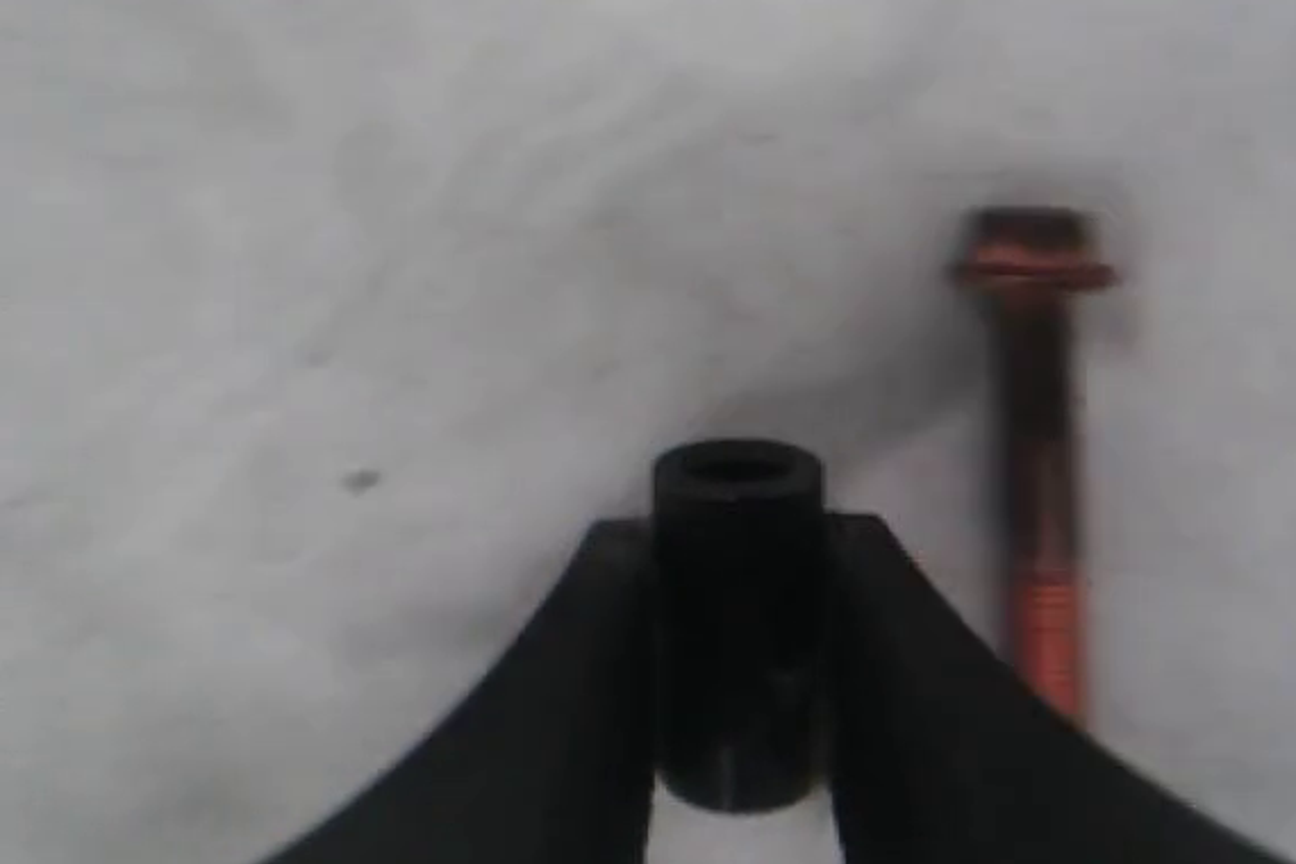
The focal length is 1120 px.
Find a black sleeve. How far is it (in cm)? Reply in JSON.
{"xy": [740, 635], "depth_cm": 10.5}
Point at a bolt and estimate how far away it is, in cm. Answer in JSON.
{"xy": [1040, 446], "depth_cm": 14.8}
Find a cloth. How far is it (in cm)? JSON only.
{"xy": [339, 128], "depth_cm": 13.8}
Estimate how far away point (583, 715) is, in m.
0.079
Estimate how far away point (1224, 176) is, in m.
0.161
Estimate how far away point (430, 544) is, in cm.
14.3
